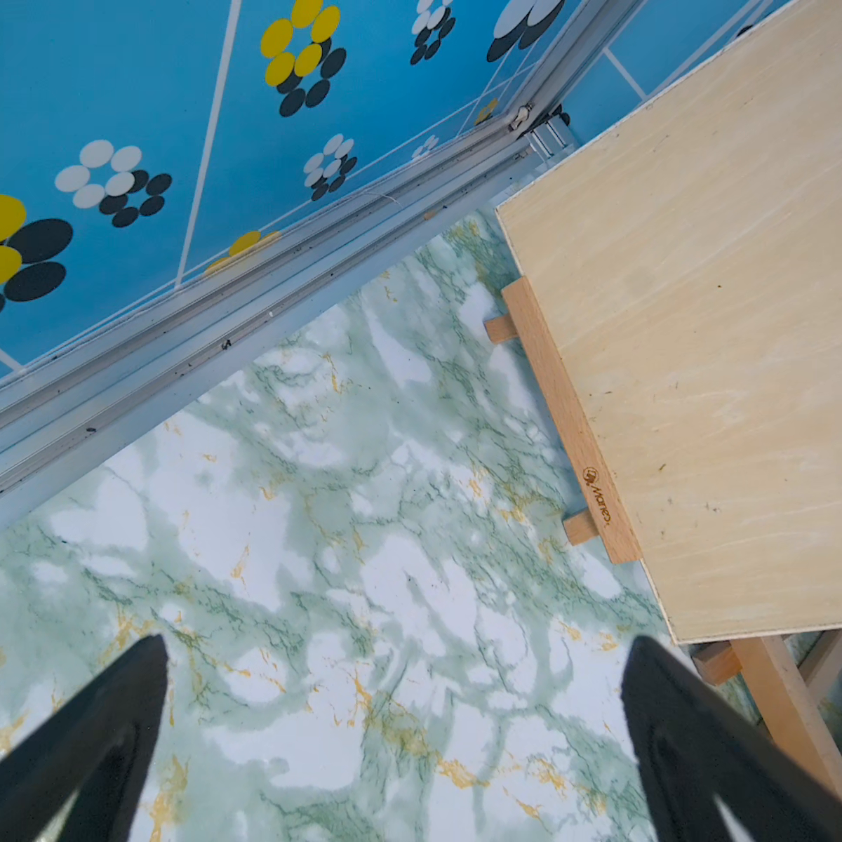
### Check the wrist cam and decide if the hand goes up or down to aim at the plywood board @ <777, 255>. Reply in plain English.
To be aimed dead at the plywood board @ <777, 255>, I should move in my camera view up.

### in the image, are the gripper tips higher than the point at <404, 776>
Yes.

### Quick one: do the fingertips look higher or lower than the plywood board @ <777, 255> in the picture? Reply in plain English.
The fingertips are lower in the picture.

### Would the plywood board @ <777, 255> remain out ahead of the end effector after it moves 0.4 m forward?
No

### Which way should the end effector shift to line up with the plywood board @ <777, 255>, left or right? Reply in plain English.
Relative to the end effector, the plywood board @ <777, 255> falls on the right.

